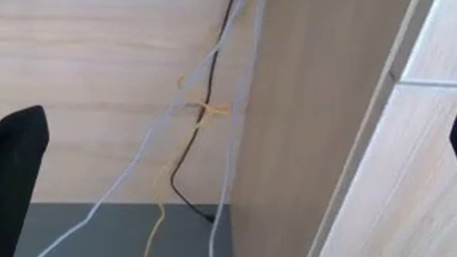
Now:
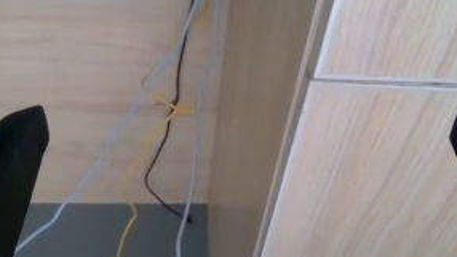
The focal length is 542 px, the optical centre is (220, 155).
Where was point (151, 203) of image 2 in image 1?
[176, 204]
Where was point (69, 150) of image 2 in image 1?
[97, 151]
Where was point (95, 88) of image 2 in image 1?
[126, 89]
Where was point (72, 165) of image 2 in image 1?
[99, 165]
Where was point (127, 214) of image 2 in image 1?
[155, 214]
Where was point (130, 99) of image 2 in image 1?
[160, 100]
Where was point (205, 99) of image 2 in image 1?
[234, 101]
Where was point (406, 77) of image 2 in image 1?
out of view
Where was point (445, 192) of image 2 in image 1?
out of view
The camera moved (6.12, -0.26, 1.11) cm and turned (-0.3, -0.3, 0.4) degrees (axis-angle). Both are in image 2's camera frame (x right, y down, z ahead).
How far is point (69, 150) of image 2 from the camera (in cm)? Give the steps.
Same point in image 1: (97, 151)
Lens distortion: small
Corrected for the turn = (97, 151) rotated by (0.3, 0.3, -0.4) degrees = (100, 149)
Shift in x = 100 - 69 = 31 px
Pixels from centre = 100 - 220 = -120 px
Depth = (focal length × move right - pixels from centre × move ahead) / shift = (542 × 6.12 - (-120) × 1.11) / 31 = (3317.04 - (-133.2)) / 31 = 3450.24 / 31 = 111.3 cm
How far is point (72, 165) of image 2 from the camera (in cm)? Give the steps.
Same point in image 1: (99, 165)
Lens distortion: small
Corrected for the turn = (99, 165) rotated by (0.3, 0.3, -0.4) degrees = (102, 163)
Shift in x = 102 - 72 = 30 px
Pixels from centre = 102 - 220 = -118 px
Depth = (focal length × move right - pixels from centre × move ahead) / shift = (542 × 6.12 - (-118) × 1.11) / 30 = (3317.04 - (-130.98)) / 30 = 3448.02 / 30 = 114.9 cm
